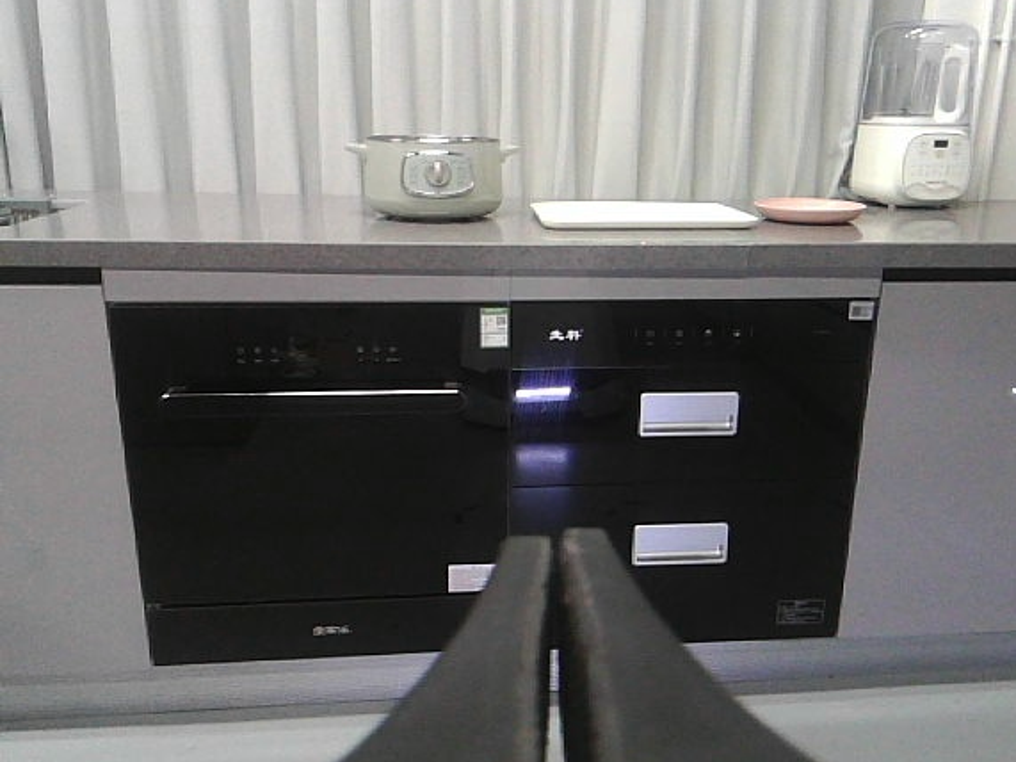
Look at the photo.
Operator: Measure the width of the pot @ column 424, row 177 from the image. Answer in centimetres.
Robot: Close to 13.6 cm.
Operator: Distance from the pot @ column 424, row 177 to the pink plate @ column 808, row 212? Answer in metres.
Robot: I get 0.719 m.
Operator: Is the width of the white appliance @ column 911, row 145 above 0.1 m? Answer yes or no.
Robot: yes
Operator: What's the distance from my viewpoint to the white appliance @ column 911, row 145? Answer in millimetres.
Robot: It's roughly 1770 mm from the lens.
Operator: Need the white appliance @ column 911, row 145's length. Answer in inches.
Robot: I make the white appliance @ column 911, row 145 about 14.4 in.
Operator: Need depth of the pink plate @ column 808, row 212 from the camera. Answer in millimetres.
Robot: Maybe 1647 mm.
